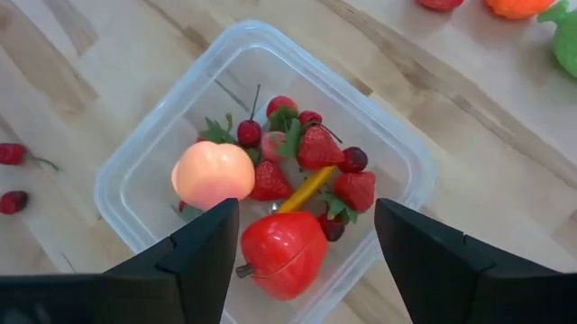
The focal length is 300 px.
Suppose a calibration error shifted a marker from the strawberry at (273, 189) to the green fruit at (555, 14). In which direction is the shift, right or left? Answer: right
In 'from the camera, the green fruit at (555, 14) is on the ___ of the tupperware', which option is incorrect, right or left? Answer: left
When a scanner sweeps this picture from top to bottom, does it reach the strawberry at (273, 189) later than the green fruit at (555, 14)? Answer: yes
If every pixel's x is replaced by image width minus x, does the berry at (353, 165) then sit to the right or left of the tupperware? Answer: left
